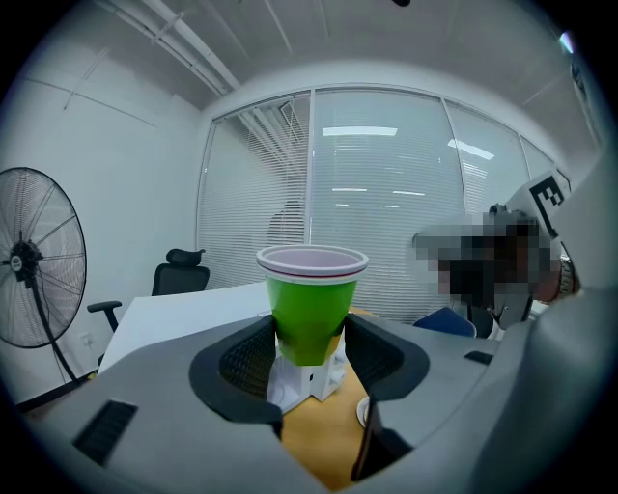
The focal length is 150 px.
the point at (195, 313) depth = 24.4 centimeters
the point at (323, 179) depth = 94.9 centimeters
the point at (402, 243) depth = 84.6 centimeters
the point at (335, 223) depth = 94.8 centimeters
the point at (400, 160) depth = 81.5 centimeters
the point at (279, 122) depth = 101.3 centimeters
